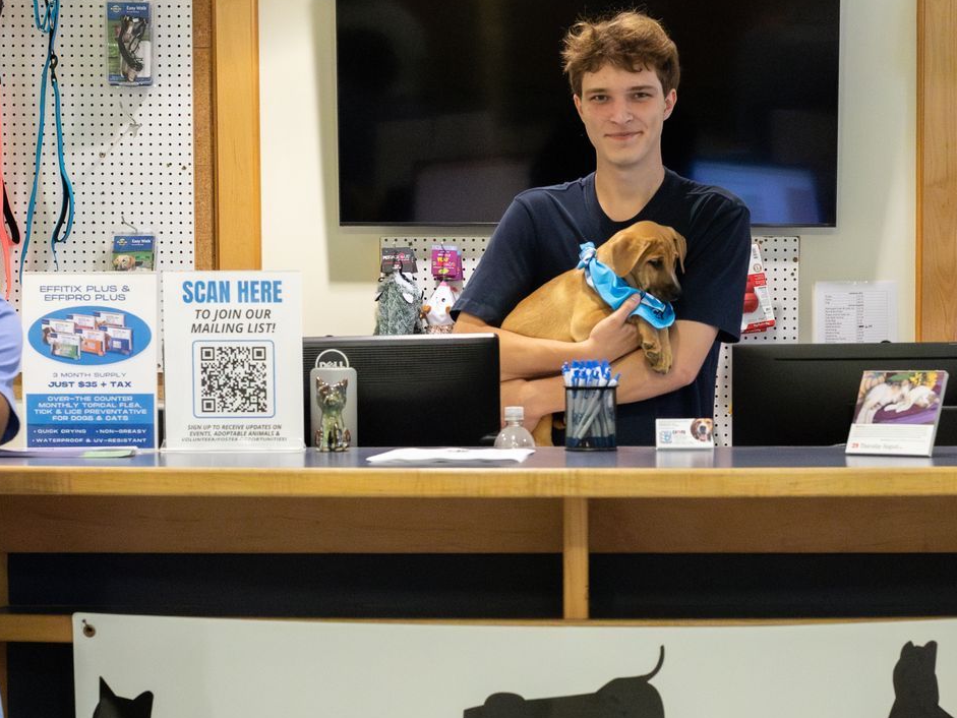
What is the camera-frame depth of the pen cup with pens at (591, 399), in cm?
241.4
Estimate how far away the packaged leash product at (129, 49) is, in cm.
446.1
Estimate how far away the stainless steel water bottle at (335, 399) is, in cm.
234.4
